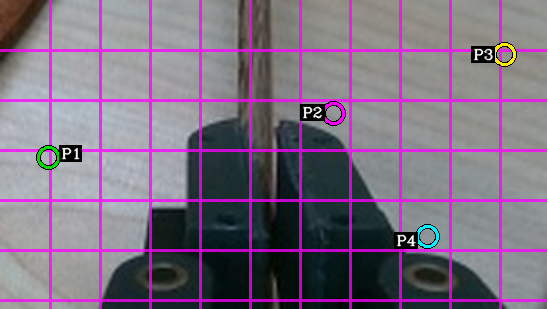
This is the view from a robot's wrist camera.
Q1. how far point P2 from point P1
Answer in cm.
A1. 6.2 cm

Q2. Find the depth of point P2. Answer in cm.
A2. 14.0 cm

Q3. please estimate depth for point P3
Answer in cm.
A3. 14.7 cm

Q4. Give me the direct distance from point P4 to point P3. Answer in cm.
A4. 4.7 cm

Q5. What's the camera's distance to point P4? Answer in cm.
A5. 13.0 cm

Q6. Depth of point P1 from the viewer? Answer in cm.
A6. 13.3 cm

